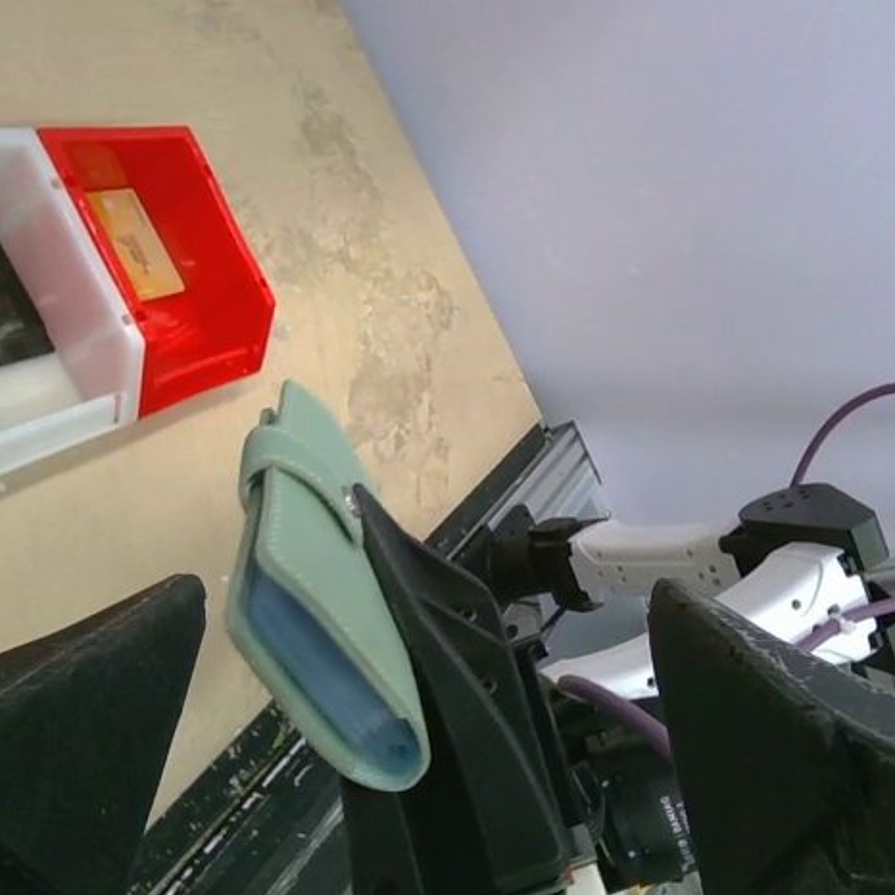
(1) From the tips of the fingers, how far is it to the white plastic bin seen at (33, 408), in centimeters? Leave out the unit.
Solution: 43.5
